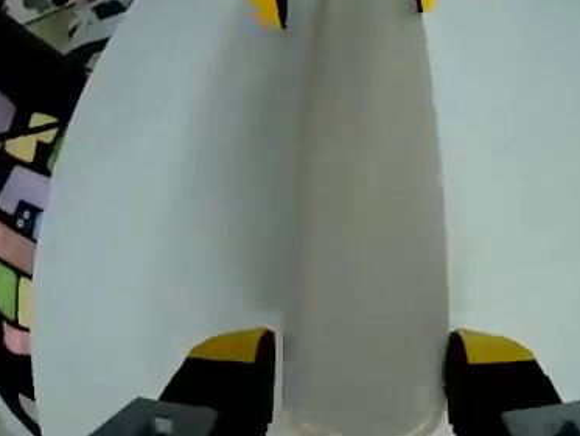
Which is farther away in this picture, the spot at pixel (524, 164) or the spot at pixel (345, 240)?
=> the spot at pixel (524, 164)
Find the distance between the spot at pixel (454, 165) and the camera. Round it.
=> about 14 centimeters
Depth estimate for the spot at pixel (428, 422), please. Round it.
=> about 8 centimeters
